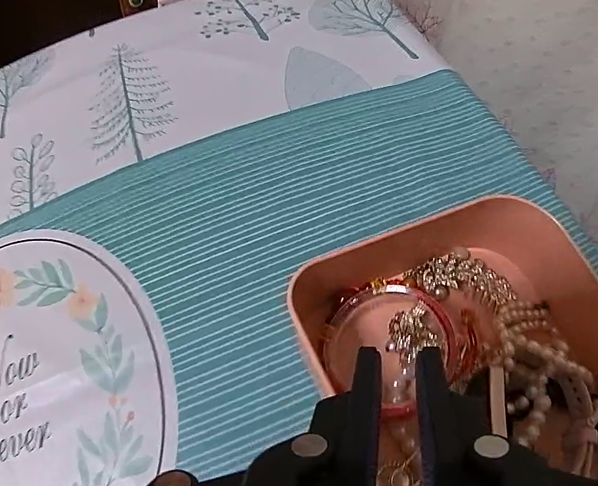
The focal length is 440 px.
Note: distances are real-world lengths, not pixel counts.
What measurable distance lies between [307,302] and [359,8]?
0.940ft

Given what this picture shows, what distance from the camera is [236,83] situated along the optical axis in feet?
0.96

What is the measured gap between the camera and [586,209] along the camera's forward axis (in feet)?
1.10

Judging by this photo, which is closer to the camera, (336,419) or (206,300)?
(336,419)

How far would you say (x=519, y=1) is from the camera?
28.4 cm

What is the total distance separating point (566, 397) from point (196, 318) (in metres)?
0.18

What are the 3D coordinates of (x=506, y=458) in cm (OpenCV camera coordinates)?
(3.6, 4.0, 6.6)

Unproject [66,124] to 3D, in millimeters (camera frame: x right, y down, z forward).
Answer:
(-174, -84, 281)

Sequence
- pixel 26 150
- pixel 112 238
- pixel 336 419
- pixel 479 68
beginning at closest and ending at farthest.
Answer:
1. pixel 336 419
2. pixel 112 238
3. pixel 26 150
4. pixel 479 68

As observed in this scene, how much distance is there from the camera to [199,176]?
251 mm

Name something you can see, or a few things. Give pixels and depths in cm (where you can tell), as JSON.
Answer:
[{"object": "red bangle", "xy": [372, 292]}, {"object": "pearl strand", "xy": [525, 339]}, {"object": "pink tray", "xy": [556, 229], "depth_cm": 17.5}, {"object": "gold crystal necklace", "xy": [466, 276]}]

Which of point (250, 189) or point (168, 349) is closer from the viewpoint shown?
point (168, 349)

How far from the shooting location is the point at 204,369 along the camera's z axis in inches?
7.65

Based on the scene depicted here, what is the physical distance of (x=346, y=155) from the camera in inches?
10.08

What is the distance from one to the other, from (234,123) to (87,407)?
18.5cm

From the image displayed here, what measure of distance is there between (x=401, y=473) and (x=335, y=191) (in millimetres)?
150

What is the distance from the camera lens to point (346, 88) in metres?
0.29

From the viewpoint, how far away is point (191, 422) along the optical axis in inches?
7.15
